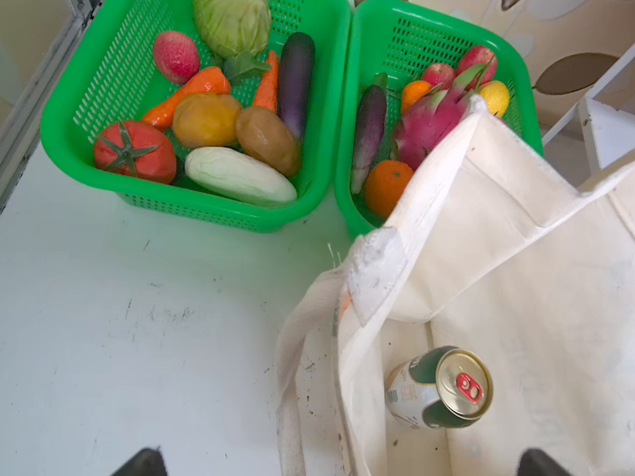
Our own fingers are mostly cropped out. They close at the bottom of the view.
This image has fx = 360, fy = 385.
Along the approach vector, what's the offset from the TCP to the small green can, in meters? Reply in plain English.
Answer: Approx. 0.161 meters.
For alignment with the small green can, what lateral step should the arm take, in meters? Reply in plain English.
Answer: I'd say 0.082 meters right.
